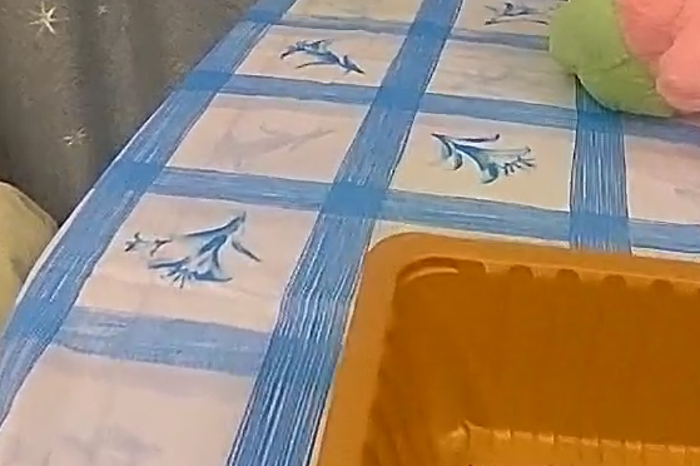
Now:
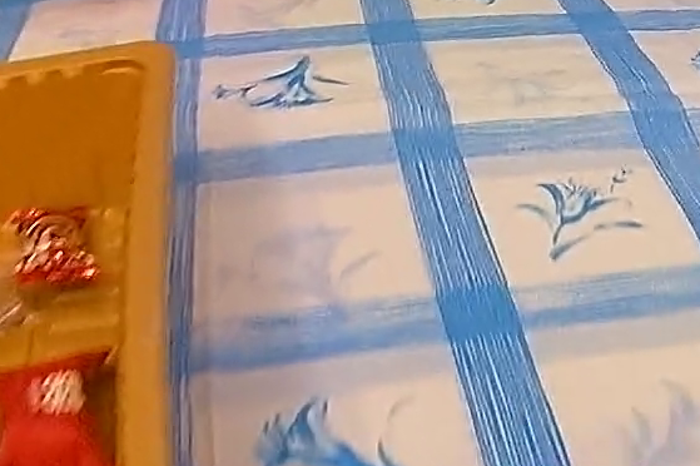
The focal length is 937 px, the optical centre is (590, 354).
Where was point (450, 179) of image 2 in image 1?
out of view
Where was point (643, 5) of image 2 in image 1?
out of view
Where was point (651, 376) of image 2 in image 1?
out of view
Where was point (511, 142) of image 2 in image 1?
out of view
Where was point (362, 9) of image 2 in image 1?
out of view
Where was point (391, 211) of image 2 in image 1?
out of view
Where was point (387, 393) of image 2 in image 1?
out of view
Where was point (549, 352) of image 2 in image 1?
out of view
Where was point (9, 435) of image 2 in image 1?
out of view
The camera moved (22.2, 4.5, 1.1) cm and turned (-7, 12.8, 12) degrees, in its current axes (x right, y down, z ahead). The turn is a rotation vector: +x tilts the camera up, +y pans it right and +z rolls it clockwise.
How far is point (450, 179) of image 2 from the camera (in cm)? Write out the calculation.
Same point in image 1: out of view, so can't triangulate
Depth ≈ 40.0 cm
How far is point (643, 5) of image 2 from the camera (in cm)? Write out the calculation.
Same point in image 1: out of view, so can't triangulate
Depth ≈ 54.7 cm
